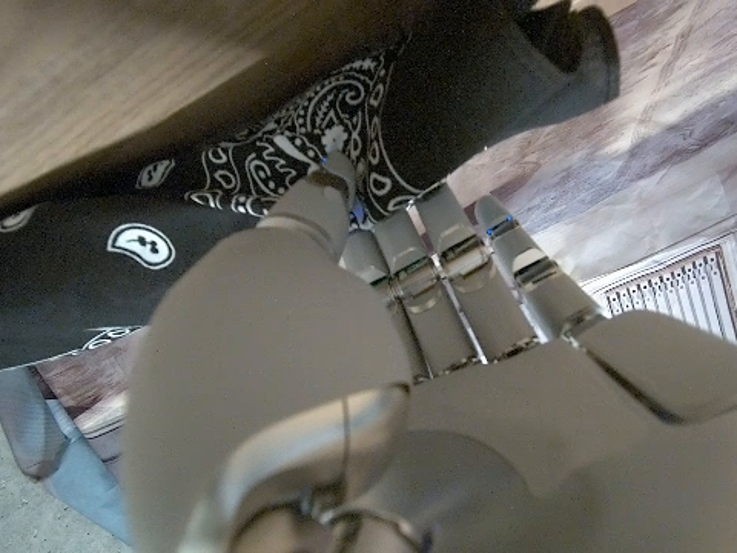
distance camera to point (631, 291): 42.5 centimetres.
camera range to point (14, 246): 16.1 centimetres.
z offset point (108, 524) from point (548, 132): 35.7 centimetres.
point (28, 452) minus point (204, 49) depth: 61.7 centimetres.
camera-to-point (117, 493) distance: 77.7 centimetres.
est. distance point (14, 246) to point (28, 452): 83.4 centimetres.
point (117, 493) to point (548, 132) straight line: 103.0 centimetres.
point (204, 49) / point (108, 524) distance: 99.7 centimetres.
